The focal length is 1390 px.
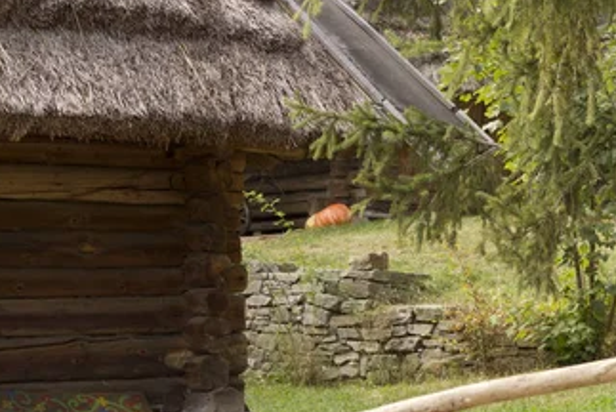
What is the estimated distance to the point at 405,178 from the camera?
814 cm

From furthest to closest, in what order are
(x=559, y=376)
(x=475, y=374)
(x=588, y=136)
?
(x=475, y=374) → (x=588, y=136) → (x=559, y=376)

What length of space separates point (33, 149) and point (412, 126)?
2.29 meters

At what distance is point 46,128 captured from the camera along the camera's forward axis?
24.9 feet

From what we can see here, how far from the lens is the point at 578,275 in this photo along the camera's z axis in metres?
13.0

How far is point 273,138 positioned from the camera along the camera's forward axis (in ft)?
26.7

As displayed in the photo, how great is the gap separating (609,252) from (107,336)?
783 cm

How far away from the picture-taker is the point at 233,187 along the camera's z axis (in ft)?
29.7

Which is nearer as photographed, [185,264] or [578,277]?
[185,264]

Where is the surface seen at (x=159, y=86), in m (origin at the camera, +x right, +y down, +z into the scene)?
(-0.83, -0.67, 7.86)

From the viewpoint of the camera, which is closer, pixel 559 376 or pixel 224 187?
pixel 559 376

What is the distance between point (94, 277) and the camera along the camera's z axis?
8.68 m

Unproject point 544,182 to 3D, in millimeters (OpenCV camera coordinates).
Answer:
(1358, -138, 7951)

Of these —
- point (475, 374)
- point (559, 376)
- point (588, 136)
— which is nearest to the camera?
point (559, 376)

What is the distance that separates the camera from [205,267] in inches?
347

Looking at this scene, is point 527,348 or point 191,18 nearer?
point 191,18

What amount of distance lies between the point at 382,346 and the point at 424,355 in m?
0.45

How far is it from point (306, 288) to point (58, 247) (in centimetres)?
548

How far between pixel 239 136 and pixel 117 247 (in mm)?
1254

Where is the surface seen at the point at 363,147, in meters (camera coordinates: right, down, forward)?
(0.32, -0.33, 7.96)

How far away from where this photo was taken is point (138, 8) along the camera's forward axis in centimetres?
820

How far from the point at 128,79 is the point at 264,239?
373 inches

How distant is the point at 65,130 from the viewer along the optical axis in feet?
25.1
